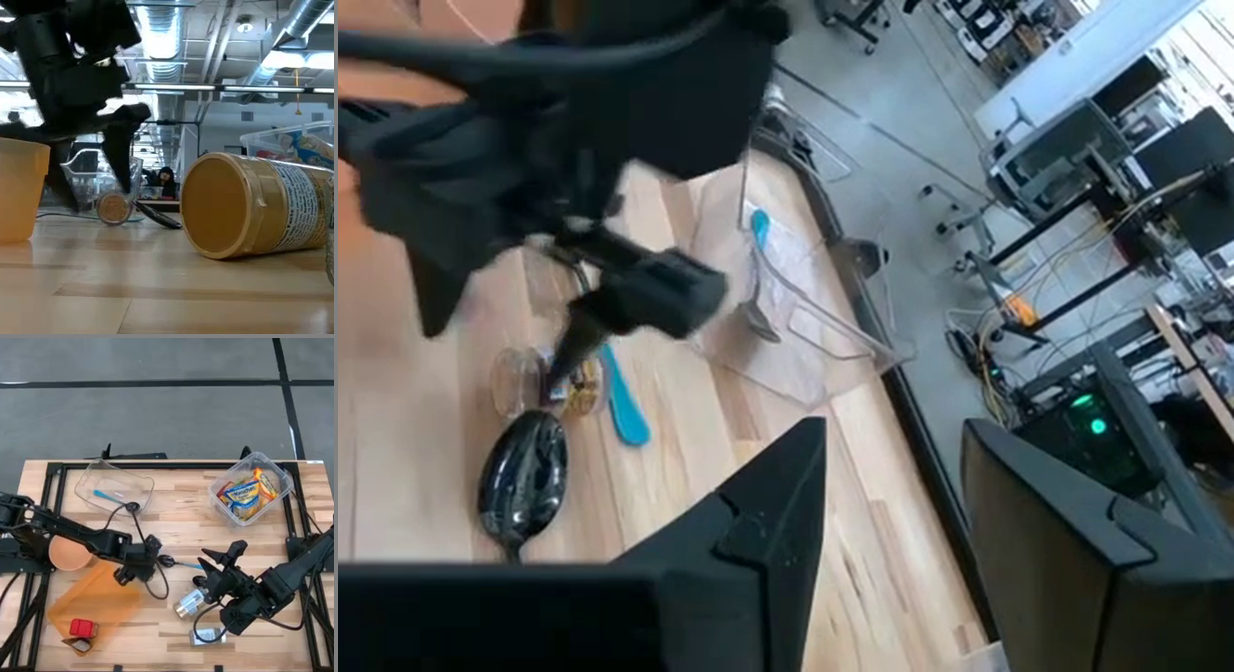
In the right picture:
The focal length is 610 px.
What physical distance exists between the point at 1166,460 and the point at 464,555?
117.03 inches

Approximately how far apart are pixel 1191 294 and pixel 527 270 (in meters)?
3.488

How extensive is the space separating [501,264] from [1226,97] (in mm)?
4548

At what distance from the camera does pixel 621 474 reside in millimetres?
373

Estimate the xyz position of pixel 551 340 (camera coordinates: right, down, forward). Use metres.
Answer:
(-0.145, 0.003, 0.393)

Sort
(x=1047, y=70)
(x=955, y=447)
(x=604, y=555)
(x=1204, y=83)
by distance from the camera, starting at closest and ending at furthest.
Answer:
(x=604, y=555), (x=955, y=447), (x=1204, y=83), (x=1047, y=70)

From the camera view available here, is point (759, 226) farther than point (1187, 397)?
No

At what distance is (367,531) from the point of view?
0.909 feet

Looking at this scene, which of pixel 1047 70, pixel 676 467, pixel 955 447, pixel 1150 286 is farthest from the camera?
pixel 1047 70

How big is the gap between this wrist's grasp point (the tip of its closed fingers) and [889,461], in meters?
0.477

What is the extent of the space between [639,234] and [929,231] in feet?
11.291

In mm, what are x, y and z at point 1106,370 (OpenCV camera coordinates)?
(1546, 167, 2803)

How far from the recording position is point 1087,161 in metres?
3.235

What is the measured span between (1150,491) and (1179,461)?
199 millimetres

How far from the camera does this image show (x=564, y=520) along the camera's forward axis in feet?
1.101

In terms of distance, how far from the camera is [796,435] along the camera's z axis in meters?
0.096

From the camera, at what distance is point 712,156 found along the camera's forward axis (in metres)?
0.215

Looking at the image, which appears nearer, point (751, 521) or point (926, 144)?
point (751, 521)

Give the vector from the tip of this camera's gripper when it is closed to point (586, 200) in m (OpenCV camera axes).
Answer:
(-0.105, -0.078, 0.162)

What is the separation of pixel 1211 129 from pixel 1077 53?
1.530m

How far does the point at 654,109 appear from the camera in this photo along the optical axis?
0.652ft

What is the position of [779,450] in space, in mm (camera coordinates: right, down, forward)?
(-1, 17, 90)

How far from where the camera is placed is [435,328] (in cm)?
32.1

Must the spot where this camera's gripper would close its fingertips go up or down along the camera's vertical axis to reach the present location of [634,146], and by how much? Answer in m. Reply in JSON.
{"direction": "up", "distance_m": 0.081}

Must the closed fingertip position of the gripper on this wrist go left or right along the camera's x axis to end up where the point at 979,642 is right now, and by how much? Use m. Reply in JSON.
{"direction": "right", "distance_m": 0.148}

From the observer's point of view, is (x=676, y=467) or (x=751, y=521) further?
(x=676, y=467)

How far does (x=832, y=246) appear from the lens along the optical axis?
2.334 ft
